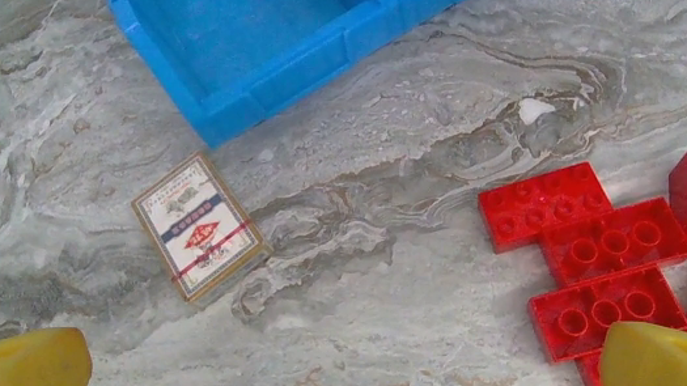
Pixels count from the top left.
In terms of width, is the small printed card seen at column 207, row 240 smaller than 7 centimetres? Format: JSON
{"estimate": true}
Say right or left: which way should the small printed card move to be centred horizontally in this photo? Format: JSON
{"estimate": "right"}
